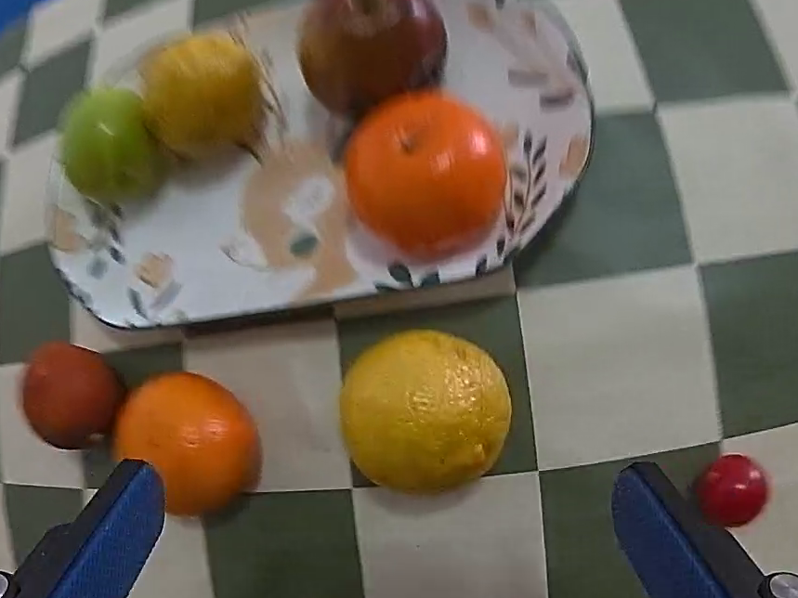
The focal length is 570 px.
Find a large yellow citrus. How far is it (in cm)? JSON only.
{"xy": [424, 401], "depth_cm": 18.2}
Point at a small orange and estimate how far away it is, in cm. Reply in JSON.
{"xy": [181, 422], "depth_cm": 21.2}
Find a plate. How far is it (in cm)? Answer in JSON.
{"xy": [253, 229], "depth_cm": 25.9}
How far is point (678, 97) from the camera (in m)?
0.227
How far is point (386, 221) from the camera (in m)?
0.204
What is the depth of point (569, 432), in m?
0.219
